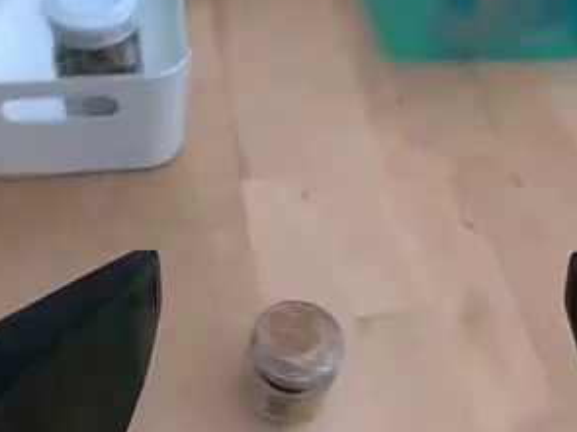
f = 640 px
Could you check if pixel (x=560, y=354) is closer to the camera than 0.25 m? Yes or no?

No.

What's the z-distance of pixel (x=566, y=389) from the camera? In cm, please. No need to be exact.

33

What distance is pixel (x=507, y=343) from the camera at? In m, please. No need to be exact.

0.34

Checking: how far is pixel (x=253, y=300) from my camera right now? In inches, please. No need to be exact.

13

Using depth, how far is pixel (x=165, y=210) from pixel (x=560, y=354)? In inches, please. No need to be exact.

9

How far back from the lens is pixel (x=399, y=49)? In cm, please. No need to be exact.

46

